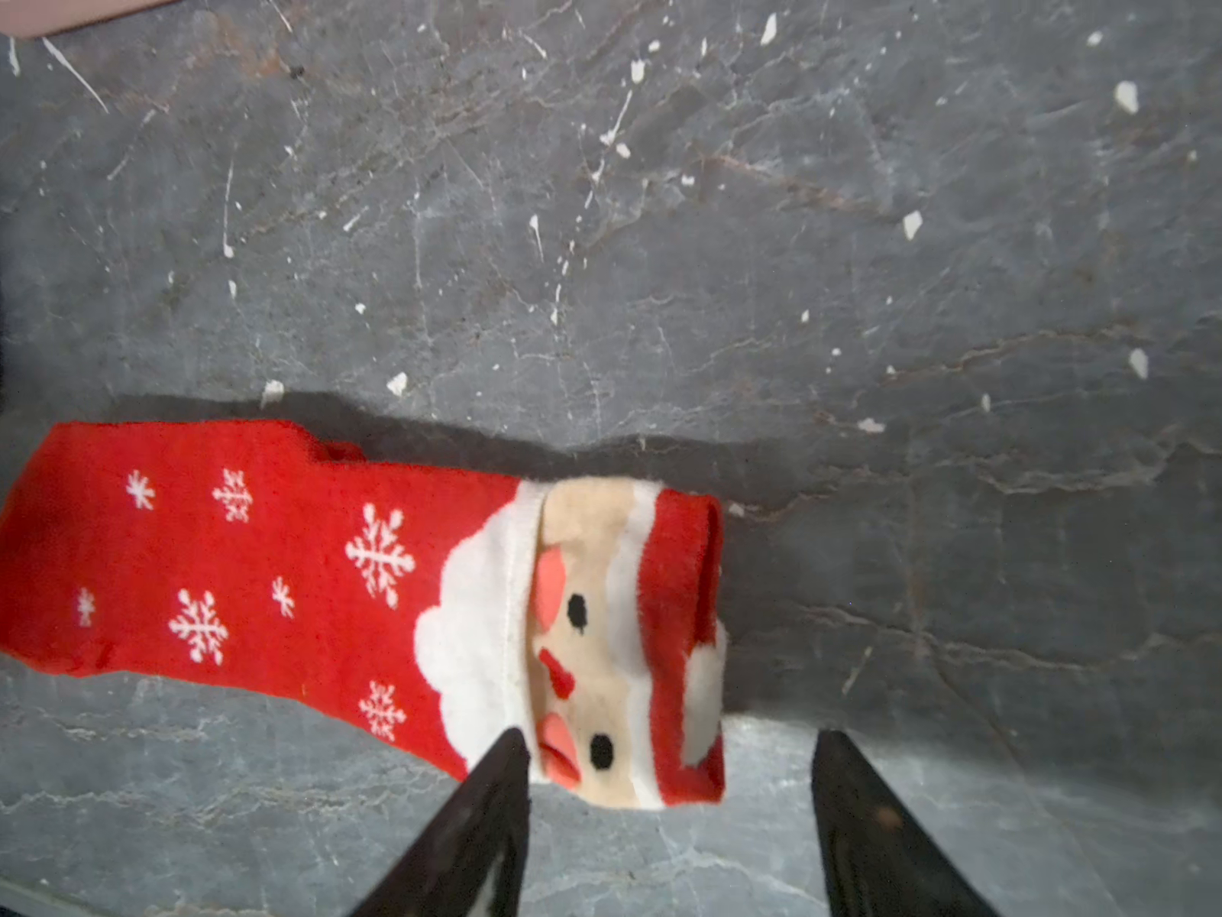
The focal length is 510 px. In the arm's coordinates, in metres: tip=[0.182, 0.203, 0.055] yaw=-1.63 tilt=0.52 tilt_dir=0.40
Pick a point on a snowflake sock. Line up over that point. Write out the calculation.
Snowflake sock: pixel (449, 606)
Spot straight below the gripper: (707, 697)
Gap right in the picture ≈ -0.069 m
Gap up in the picture ≈ 0.014 m
Picture right, in the arm's axes = (cos(yaw), sin(yaw)) = (cos(-1.63), sin(-1.63)) = (-0.059, -0.998)
Picture up, in the arm's axes = (-sin(yaw), cos(yaw)) = (0.998, -0.059)
Move = gap right · picture right + gap up · picture up = -0.069 · (-0.059, -0.998) + 0.014 · (0.998, -0.059) = (0.018, 0.068) m
Target = tip + move = (0.182, 0.203) + (0.018, 0.068) = (0.200, 0.271) m
Length of the move = √(0.018² + 0.068²) = 0.070 m
Lined up before the move (within 0.02 m)? 0.070 ≥ 0.02, so no
